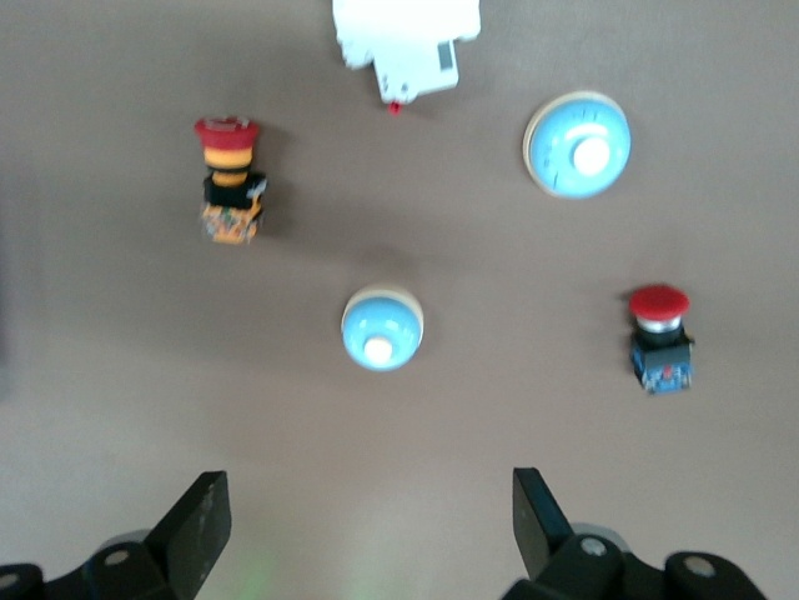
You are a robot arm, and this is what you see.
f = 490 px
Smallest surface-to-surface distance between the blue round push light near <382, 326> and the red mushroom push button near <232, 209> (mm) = 82
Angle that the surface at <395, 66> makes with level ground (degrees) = 1
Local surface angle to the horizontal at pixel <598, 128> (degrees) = 12
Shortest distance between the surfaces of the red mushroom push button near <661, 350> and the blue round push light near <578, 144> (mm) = 90
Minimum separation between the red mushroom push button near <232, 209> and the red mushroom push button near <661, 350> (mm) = 268
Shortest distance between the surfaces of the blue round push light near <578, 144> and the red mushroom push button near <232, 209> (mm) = 169
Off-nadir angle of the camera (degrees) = 27
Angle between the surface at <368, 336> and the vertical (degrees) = 70
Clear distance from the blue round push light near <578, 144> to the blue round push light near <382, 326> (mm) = 119
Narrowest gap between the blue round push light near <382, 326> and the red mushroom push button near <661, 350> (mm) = 150
